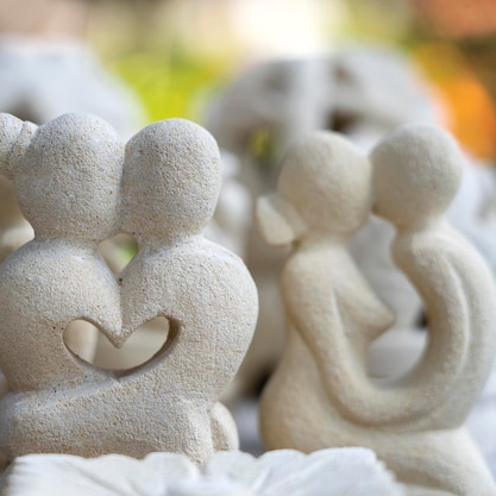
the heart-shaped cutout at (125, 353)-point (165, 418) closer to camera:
point (165, 418)
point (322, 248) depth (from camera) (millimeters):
596
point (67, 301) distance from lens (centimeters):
53.5
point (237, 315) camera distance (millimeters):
540
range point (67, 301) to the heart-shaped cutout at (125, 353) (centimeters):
19.5
